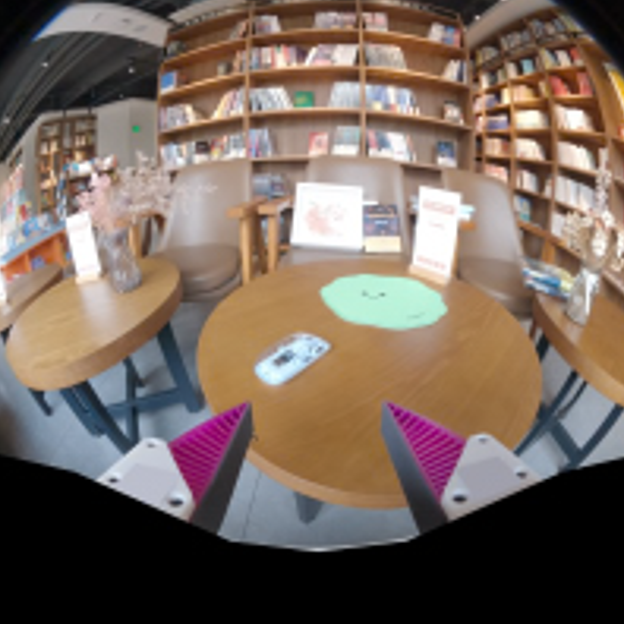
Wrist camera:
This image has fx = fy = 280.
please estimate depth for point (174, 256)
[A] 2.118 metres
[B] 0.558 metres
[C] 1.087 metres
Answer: C
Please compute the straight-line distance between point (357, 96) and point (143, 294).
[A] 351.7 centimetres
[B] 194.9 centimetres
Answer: B
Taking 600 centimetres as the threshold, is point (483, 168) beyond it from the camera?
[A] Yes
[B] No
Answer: B
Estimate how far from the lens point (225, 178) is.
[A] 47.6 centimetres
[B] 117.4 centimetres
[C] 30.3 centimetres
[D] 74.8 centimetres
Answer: B
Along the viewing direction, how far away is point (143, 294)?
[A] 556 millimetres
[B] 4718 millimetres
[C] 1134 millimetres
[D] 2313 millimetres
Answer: A
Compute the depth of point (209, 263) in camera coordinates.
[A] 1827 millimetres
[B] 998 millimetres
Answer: B
